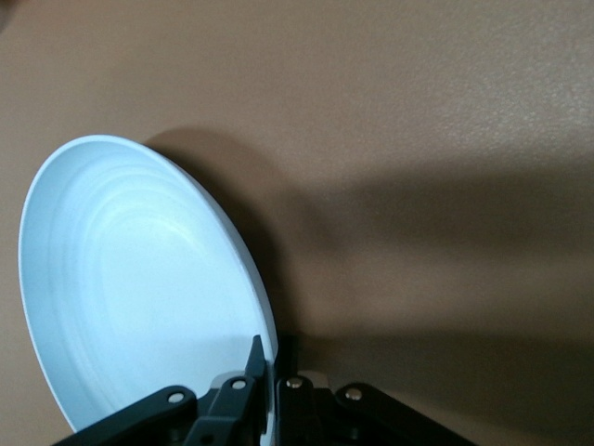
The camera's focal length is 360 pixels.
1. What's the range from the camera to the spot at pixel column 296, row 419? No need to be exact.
0.09 metres
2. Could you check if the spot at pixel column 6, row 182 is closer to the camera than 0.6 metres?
Yes
